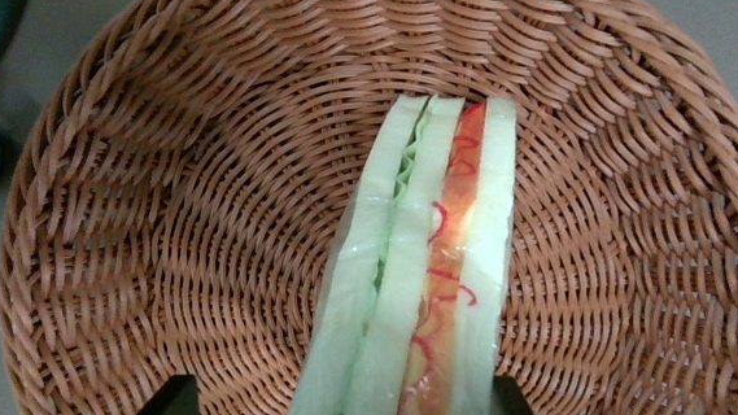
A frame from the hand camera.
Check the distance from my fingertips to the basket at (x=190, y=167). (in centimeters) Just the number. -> 12.2
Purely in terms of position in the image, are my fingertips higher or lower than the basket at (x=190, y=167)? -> lower
